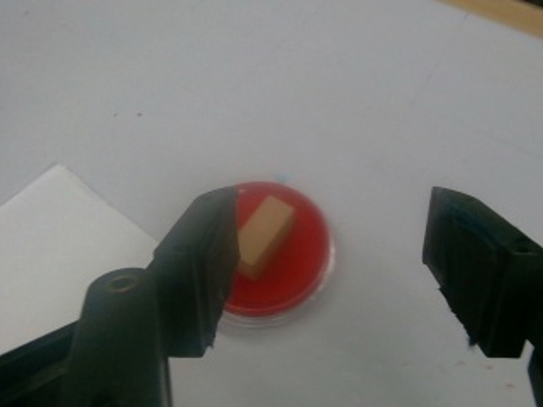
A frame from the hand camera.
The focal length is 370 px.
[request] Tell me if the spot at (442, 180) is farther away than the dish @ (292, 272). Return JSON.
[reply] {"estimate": true}
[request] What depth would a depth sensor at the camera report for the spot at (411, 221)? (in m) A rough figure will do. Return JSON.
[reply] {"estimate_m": 0.21}
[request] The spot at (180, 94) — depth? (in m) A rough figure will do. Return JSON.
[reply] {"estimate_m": 0.27}
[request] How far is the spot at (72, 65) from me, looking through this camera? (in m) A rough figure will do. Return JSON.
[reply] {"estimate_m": 0.29}
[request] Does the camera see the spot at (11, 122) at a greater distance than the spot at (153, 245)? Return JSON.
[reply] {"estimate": true}
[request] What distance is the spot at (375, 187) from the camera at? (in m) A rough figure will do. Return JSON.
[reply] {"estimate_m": 0.23}
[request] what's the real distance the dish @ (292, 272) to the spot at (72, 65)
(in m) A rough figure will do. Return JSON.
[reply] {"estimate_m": 0.23}
